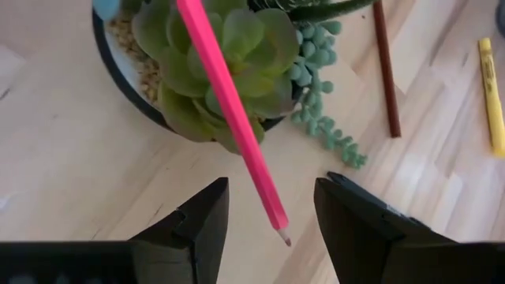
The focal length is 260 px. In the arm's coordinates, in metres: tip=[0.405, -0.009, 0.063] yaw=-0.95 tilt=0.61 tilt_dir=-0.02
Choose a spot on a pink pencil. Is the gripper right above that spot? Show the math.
Pink pencil: at (235, 118)
Spot straight below the gripper: (225, 182)
Gap right in the picture ≈ -0.024 m (as if seen from straight overhead; perspective puts the point's pixel right of the landing spot)
Gap up in the picture ≈ 0.025 m
Picture right, in the arm's axes = (cos(yaw), sin(yaw)) = (cos(-0.95), sin(-0.95)) = (0.582, -0.813)
Picture up, in the arm's axes = (-sin(yaw), cos(yaw)) = (0.813, 0.582)
Move = gap right × picture right + gap up × picture up = -0.024 × (0.582, -0.813) + 0.025 × (0.813, 0.582) = (0.006, 0.034) m
Goal = tip + move = (0.405, -0.009) + (0.006, 0.034) = (0.411, 0.025) m
Length of the move = √(0.006² + 0.034²) = 0.035 m
Lined up (within 0.02 m)? 0.035 ≥ 0.02, so no
